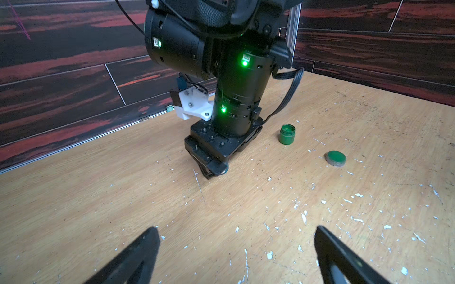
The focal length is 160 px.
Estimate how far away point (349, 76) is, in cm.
64.4
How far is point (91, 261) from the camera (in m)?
0.214
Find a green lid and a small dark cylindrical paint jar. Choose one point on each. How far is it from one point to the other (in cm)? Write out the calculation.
Green lid: pixel (335, 158), depth ≈ 30.9 cm
Small dark cylindrical paint jar: pixel (288, 129), depth ≈ 35.7 cm
Difference across the image ≈ 9.4 cm
Depth difference = 35.7 - 30.9 = 4.8 cm
Total distance = √(difference across the image² + depth difference²) = √(9.4² + 4.8²) = 10.6 cm
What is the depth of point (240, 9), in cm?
12.9
